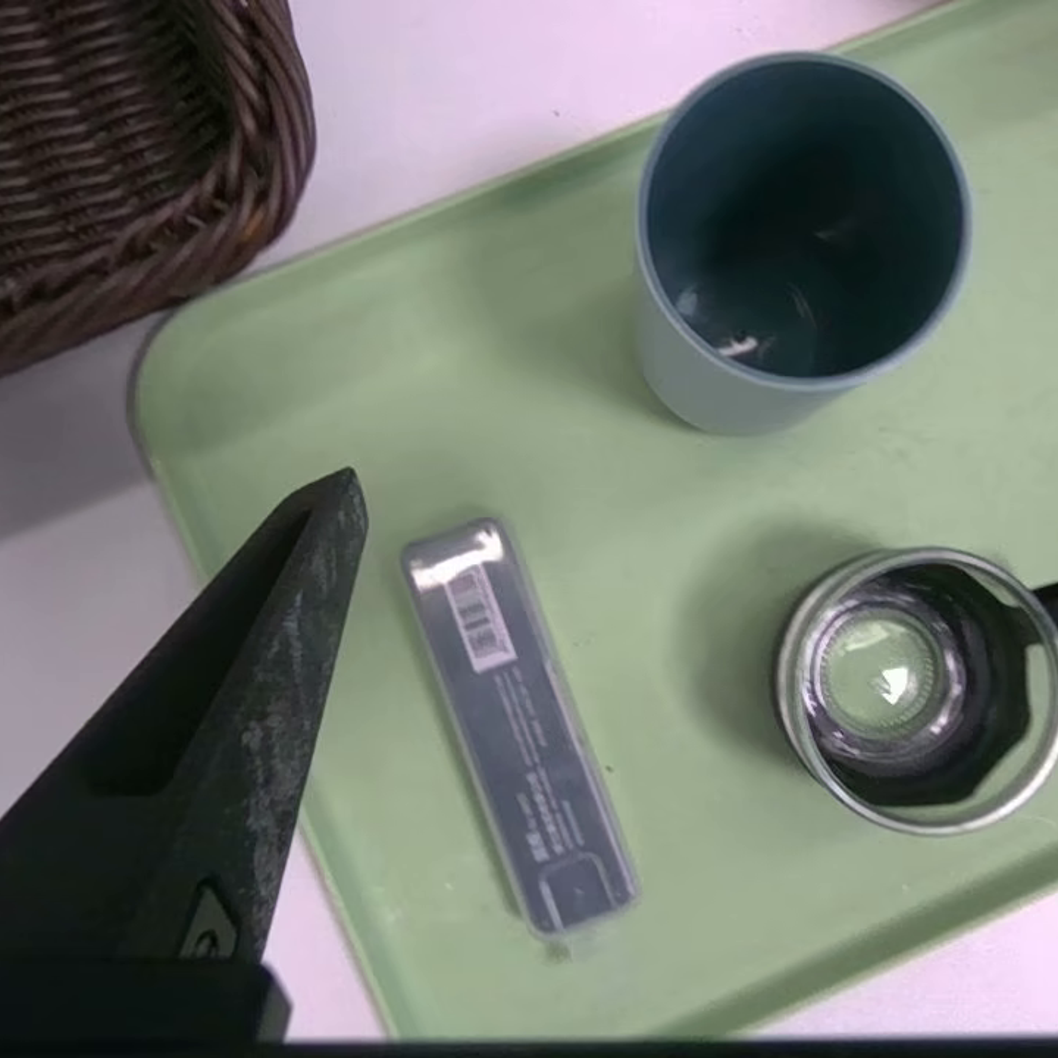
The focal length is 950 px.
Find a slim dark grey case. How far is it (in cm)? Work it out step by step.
Position in the image: (517, 720)
Edges: (445, 532), (588, 921)
Span in pixels = √((588 − 445)² + (921 − 532)²) = 414 px
Physical span ≈ 12.2 cm
Depth = focal length × physical span / span in pixels = 950 × 12.2 / 414 = 28.0 cm
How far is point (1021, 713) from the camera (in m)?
0.263
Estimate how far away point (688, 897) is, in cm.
29.2
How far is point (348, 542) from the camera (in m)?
0.120
